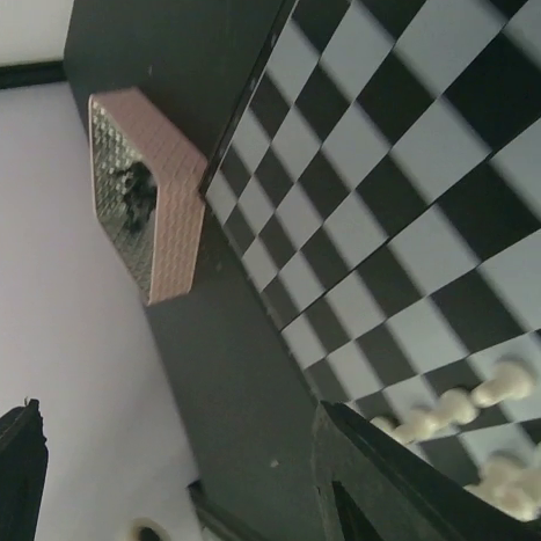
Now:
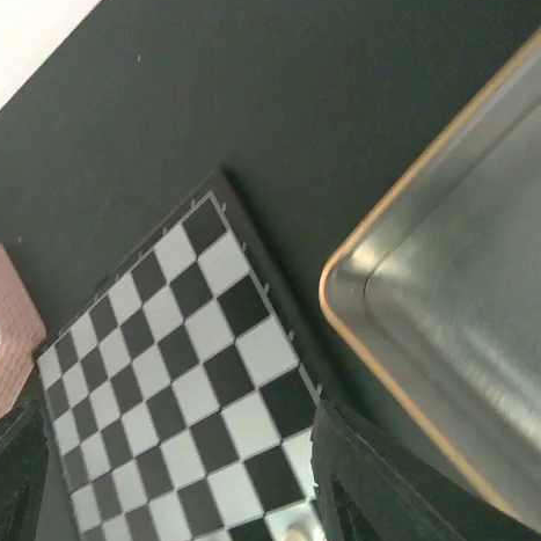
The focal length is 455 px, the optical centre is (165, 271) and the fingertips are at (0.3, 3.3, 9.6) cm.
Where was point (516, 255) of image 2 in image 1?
out of view
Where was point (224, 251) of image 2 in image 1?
out of view
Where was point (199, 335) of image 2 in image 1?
[425, 51]
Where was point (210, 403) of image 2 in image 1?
[468, 155]
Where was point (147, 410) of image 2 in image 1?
[361, 203]
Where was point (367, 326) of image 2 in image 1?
out of view
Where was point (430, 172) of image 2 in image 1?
out of view
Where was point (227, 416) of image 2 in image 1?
[504, 159]
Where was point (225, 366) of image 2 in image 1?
[489, 76]
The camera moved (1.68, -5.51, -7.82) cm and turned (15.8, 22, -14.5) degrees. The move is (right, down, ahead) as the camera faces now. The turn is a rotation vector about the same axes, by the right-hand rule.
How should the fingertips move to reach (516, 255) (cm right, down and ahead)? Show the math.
Same point in image 1: out of view, so can't triangulate
Depth by eye ≈ 19.7 cm
Right of the camera ≈ 15.4 cm
Down from the camera ≈ -0.7 cm
From the fingertips = (right, down, depth) - fingertips = (15.4, -0.7, 19.7) - (0.3, 3.3, 9.6) = (15.1, -4.0, 10.1) cm
Would closing now pinch that exact spot? no
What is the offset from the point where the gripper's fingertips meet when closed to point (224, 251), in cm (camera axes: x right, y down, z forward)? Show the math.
Same point in image 1: out of view, so can't triangulate
Depth by eye ≈ 29.5 cm
Right of the camera = (x - centre x) · depth / focal length = (224 - 165) · 29.5 / 455 = 3.8 cm
Down from the camera = (y - centre y) · depth / focal length = (251 - 271) · 29.5 / 455 = -1.3 cm
From the fingertips = (right, down, depth) - fingertips = (3.8, -1.3, 29.5) - (0.3, 3.3, 9.6) = (3.5, -4.6, 19.9) cm
Would closing now pinch that exact spot? no
